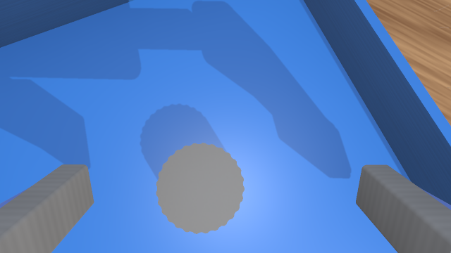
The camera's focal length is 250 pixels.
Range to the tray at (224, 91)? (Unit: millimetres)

129 millimetres

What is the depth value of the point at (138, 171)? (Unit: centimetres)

12 centimetres

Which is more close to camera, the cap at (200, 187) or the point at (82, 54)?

The cap at (200, 187)

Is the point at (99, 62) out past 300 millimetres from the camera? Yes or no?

No

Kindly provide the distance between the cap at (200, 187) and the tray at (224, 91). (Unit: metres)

0.05 metres

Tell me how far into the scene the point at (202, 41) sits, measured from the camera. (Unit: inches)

5 inches

